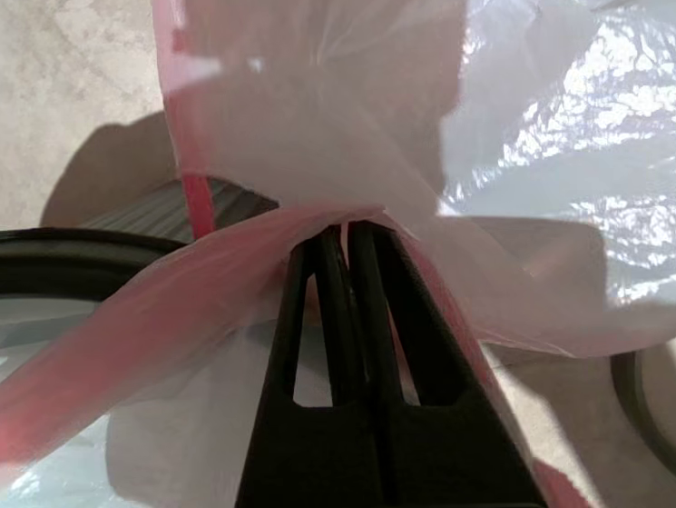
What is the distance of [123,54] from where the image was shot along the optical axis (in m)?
0.36

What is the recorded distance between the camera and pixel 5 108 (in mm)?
372

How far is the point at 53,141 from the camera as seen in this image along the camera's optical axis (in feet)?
1.23

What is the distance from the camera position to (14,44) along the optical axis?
0.36 m

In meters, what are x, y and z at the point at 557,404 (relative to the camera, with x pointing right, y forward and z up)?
(0.156, 0.429, -0.108)

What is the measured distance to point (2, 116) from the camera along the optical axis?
14.69 inches

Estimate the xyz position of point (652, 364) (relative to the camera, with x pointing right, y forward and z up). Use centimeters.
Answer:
(21.6, 41.6, -7.6)

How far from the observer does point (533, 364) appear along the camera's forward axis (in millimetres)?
421

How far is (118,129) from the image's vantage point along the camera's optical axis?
0.37 metres

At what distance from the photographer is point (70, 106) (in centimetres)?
36.8

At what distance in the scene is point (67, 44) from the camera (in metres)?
0.36
